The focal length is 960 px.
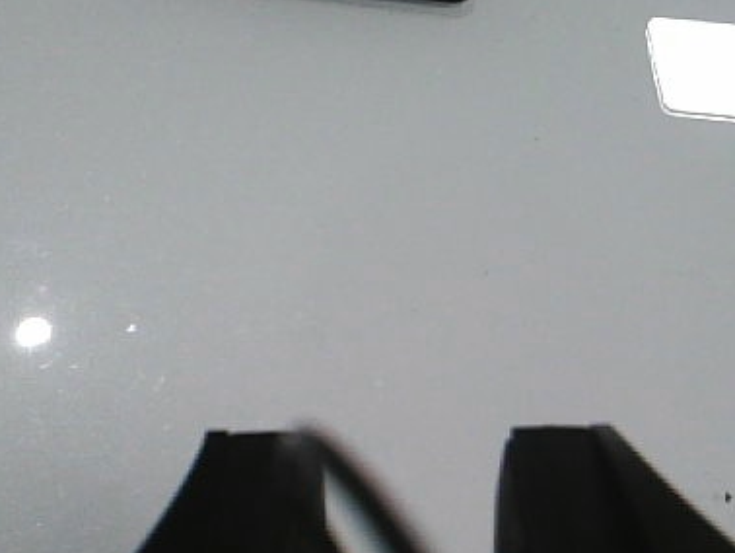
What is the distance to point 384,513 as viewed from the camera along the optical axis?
1.106ft

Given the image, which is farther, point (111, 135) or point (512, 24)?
point (512, 24)

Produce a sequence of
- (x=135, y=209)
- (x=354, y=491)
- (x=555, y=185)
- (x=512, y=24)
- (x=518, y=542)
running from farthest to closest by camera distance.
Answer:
(x=512, y=24), (x=555, y=185), (x=135, y=209), (x=354, y=491), (x=518, y=542)

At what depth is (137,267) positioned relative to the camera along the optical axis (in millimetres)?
385

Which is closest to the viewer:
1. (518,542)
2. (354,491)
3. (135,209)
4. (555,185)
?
(518,542)

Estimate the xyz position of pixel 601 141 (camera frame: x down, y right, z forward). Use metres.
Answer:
(-0.064, 0.111, 0.451)

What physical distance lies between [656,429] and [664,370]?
0.027m

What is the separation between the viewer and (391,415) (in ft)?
1.178

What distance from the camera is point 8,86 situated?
17.04 inches

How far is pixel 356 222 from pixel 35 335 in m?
0.135

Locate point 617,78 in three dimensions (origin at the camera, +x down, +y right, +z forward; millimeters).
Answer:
(-99, 126, 477)

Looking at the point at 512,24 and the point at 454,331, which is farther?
the point at 512,24

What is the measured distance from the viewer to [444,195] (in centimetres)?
42.3

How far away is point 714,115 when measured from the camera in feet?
1.537

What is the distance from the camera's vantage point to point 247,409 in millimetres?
354

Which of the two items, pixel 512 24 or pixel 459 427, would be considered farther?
pixel 512 24

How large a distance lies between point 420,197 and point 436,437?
0.114 metres

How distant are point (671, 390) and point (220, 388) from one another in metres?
0.175

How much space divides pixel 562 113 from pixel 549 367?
14.2cm

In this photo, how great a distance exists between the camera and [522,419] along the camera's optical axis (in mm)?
363

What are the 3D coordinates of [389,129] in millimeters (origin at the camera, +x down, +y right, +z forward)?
(-68, 10, 442)

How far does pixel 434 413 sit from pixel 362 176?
0.118m

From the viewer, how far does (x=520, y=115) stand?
0.456 m
